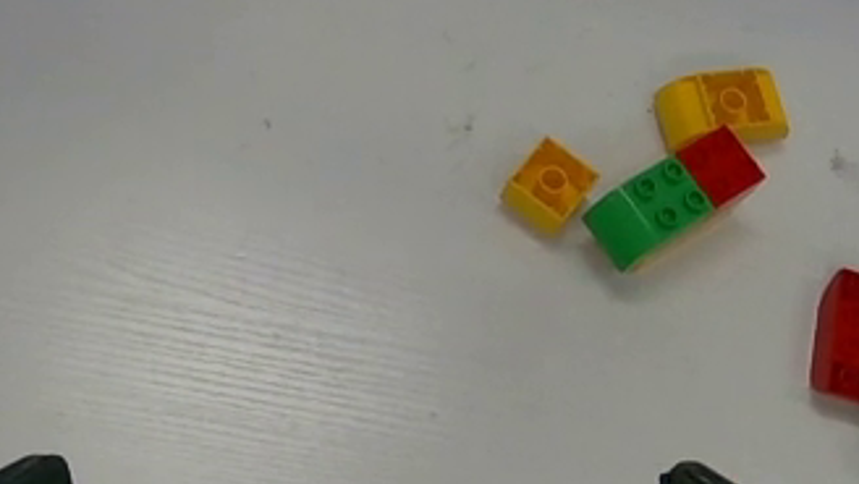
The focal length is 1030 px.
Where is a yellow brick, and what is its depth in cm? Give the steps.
Pixel: (731, 98)
Edges: (656, 116), (778, 101)
Size in the image = √((778 - 656)² + (116 - 101)²) = 123 px
Physical size ≈ 5.9 cm
Distance = focal length × physical size / size in the image = 1030 × 5.9 / 123 = 49.4 cm
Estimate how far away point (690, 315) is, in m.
0.475
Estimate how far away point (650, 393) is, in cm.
46.1
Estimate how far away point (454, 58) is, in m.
0.500
